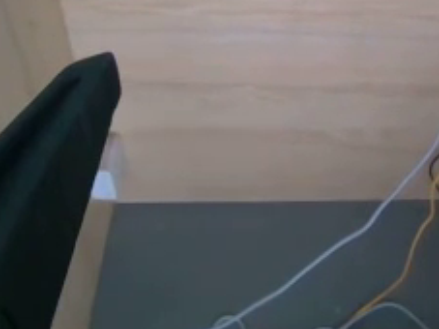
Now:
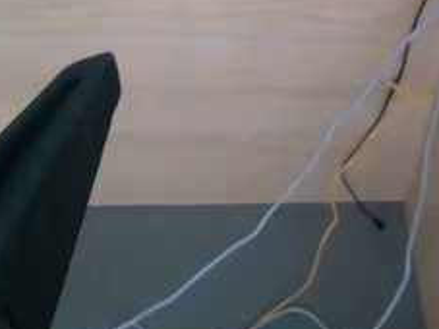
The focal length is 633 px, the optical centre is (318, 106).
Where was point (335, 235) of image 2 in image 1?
[427, 231]
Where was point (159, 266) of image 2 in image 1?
[252, 263]
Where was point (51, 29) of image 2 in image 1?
[168, 28]
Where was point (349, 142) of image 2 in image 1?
out of view
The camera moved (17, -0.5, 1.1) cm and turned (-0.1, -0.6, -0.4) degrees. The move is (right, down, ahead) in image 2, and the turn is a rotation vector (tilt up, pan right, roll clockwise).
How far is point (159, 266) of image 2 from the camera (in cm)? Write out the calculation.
Match in image 1: (252, 263)
Lens distortion: small
Without the rotation = (252, 263) rotated by (0.1, 0.6, 0.4) degrees = (258, 261)
Shift in x = 258 - 159 = 99 px
Pixels from centre = 258 - 318 = -60 px
Depth = (focal length * move right - pixels from centre * move ahead) / shift = (633 * 17 - (-60) * 1.1) / 99 = (10761 - (-66)) / 99 = 10827 / 99 = 109.4 cm
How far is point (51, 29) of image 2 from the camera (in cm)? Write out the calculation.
Match in image 1: (168, 28)
Lens distortion: small
Without the rotation = (168, 28) rotated by (0.1, 0.6, 0.4) degrees = (176, 26)
Shift in x = 176 - 51 = 125 px
Pixels from centre = 176 - 318 = -142 px
Depth = (focal length * move right - pixels from centre * move ahead) / shift = (633 * 17 - (-142) * 1.1) / 125 = (10761 - (-156.2)) / 125 = 10917.2 / 125 = 87.3 cm
